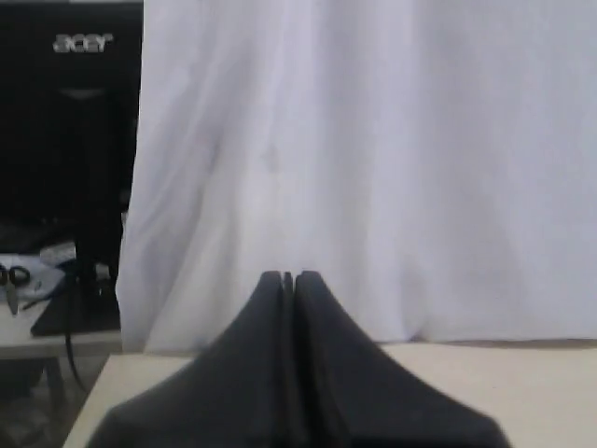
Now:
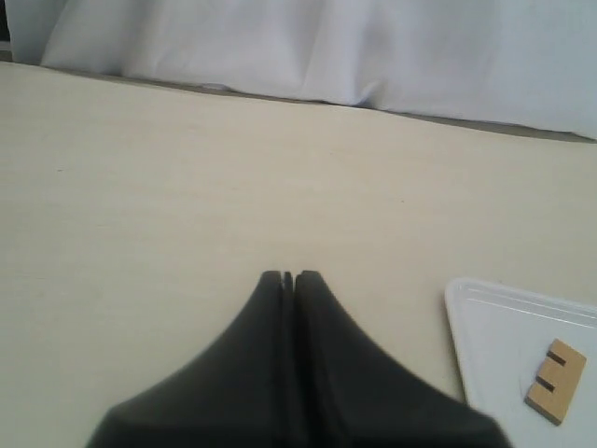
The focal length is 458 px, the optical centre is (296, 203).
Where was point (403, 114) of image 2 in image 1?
[453, 341]
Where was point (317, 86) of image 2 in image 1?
[369, 329]
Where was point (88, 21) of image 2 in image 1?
[181, 312]
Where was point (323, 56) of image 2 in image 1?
[369, 306]
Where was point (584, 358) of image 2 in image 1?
out of view
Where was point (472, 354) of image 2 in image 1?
out of view
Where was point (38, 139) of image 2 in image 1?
hidden
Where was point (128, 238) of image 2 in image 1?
out of view
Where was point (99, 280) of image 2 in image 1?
out of view
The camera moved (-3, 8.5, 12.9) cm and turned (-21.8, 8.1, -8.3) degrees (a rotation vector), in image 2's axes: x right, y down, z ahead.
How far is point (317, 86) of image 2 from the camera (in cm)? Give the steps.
Match in image 1: (369, 329)
Lens distortion: small
Corrected for the turn = (369, 329) rotated by (21.8, -8.1, 8.3) degrees = (296, 156)
Parallax in y = 156 - 86 = 70 px
Pixels from centre = 156 - 203 = -47 px
Depth = (focal length * move down - pixels from centre * move ahead) / parallax = (458 * 8.5 - (-47) * 12.9) / 70 = (3893 - (-606.3)) / 70 = 4499.3 / 70 = 64.3 cm
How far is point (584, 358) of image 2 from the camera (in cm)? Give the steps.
Match in image 1: out of view, so can't triangulate
Estimated depth ~ 36.1 cm
